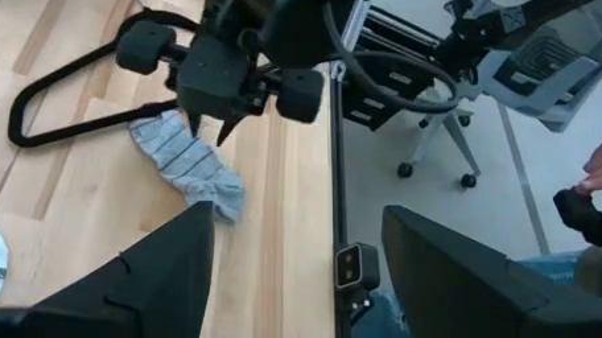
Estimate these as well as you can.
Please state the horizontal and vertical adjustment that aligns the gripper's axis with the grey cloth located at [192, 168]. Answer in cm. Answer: left: 8.9, down: 13.1
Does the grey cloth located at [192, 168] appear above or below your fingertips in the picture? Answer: above
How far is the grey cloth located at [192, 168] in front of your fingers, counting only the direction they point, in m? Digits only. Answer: 0.349
